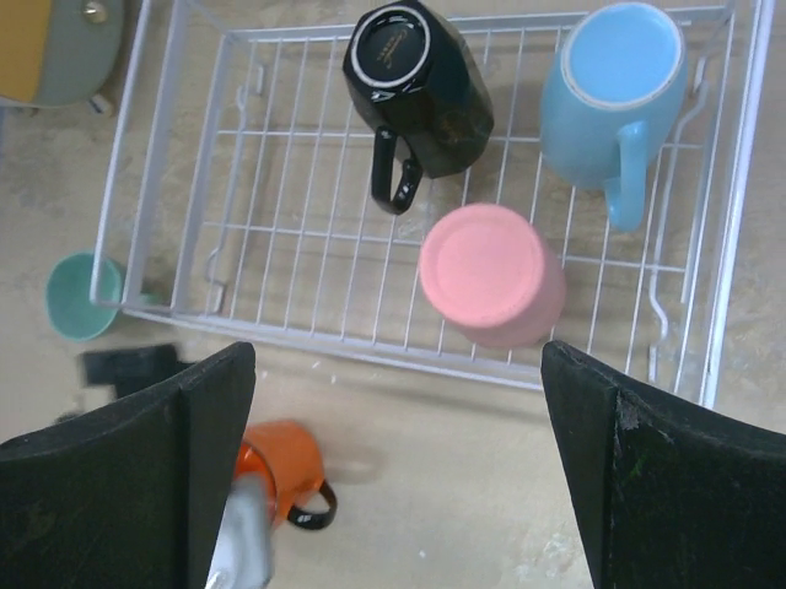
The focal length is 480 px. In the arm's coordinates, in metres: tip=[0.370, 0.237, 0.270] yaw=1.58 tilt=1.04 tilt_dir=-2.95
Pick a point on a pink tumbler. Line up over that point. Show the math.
Pink tumbler: pixel (493, 276)
Where the gripper would land: (495, 355)
Error right in the image ≈ 0.020 m
Error up in the image ≈ 0.037 m
Image right, in the arm's axes = (cos(yaw), sin(yaw)) = (cos(1.58), sin(1.58)) = (-0.009, 1.000)
Image up, in the arm's axes = (-sin(yaw), cos(yaw)) = (-1.000, -0.009)
Move = error right × image right + error up × image up = 0.020 × (-0.009, 1.000) + 0.037 × (-1.000, -0.009) = (-0.037, 0.020) m
New position = tip + move = (0.370, 0.237) + (-0.037, 0.020) = (0.333, 0.257) m
Distance to move = √((-0.037)² + 0.020²) = 0.042 m
Lined up before moving (within 0.02 m)? 0.042 ≥ 0.02, so no
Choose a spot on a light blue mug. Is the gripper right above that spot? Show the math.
Light blue mug: pixel (618, 79)
Where the gripper would land: (495, 355)
Error right in the image ≈ 0.083 m
Error up in the image ≈ 0.136 m
Image right, in the arm's axes = (cos(yaw), sin(yaw)) = (cos(1.58), sin(1.58)) = (-0.009, 1.000)
Image up, in the arm's axes = (-sin(yaw), cos(yaw)) = (-1.000, -0.009)
Move = error right × image right + error up × image up = 0.083 × (-0.009, 1.000) + 0.136 × (-1.000, -0.009) = (-0.137, 0.082) m
New position = tip + move = (0.370, 0.237) + (-0.137, 0.082) = (0.233, 0.319) m
Distance to move = √((-0.137)² + 0.082²) = 0.160 m
Lined up (within 0.02 m)? 0.160 ≥ 0.02, so no
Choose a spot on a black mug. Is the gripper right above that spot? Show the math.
Black mug: pixel (419, 91)
Where the gripper would land: (495, 355)
Error right in the image ≈ -0.019 m
Error up in the image ≈ 0.145 m
Image right, in the arm's axes = (cos(yaw), sin(yaw)) = (cos(1.58), sin(1.58)) = (-0.009, 1.000)
Image up, in the arm's axes = (-sin(yaw), cos(yaw)) = (-1.000, -0.009)
Move = error right × image right + error up × image up = -0.019 × (-0.009, 1.000) + 0.145 × (-1.000, -0.009) = (-0.145, -0.020) m
New position = tip + move = (0.370, 0.237) + (-0.145, -0.020) = (0.225, 0.217) m
Distance to move = √((-0.145)² + (-0.020)²) = 0.146 m
Lined up (within 0.02 m)? 0.146 ≥ 0.02, so no
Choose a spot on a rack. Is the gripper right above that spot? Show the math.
Rack: pixel (243, 217)
Where the gripper would land: (495, 355)
Error right in the image ≈ -0.240 m
Error up in the image ≈ 0.136 m
Image right, in the arm's axes = (cos(yaw), sin(yaw)) = (cos(1.58), sin(1.58)) = (-0.009, 1.000)
Image up, in the arm's axes = (-sin(yaw), cos(yaw)) = (-1.000, -0.009)
Move = error right × image right + error up × image up = -0.240 × (-0.009, 1.000) + 0.136 × (-1.000, -0.009) = (-0.134, -0.241) m
New position = tip + move = (0.370, 0.237) + (-0.134, -0.241) = (0.236, -0.004) m
Distance to move = √((-0.134)² + (-0.241)²) = 0.276 m
Lined up (within 0.02 m)? 0.276 ≥ 0.02, so no
